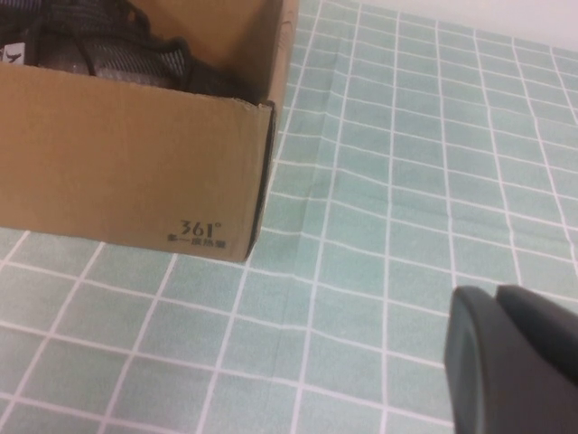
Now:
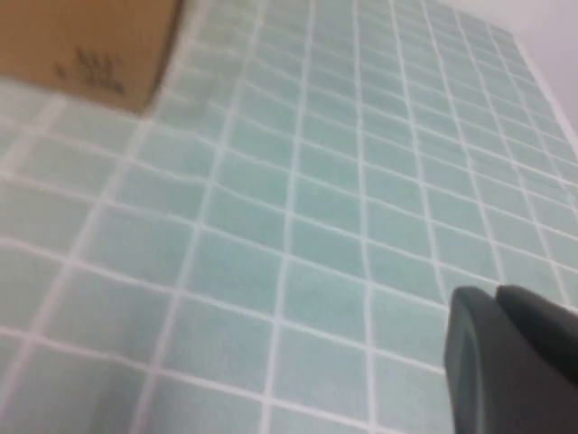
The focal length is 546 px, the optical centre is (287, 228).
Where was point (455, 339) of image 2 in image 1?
on the gripper
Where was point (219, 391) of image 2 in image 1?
out of view
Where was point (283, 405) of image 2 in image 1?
out of view
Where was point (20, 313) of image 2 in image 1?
out of view
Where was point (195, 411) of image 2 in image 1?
out of view
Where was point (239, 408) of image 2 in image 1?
out of view
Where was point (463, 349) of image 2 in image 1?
on the gripper
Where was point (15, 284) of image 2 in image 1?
out of view
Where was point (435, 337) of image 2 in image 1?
out of view
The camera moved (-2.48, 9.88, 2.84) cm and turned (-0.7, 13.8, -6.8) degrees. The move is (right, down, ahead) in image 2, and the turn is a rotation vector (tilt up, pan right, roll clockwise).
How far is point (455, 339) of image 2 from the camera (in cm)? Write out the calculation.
In image 1: it moves with the camera, so can't triangulate
Depth by eye ≈ 11.4 cm
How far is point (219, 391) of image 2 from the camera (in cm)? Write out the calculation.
In image 1: out of view, so can't triangulate
Depth by eye ≈ 25.4 cm
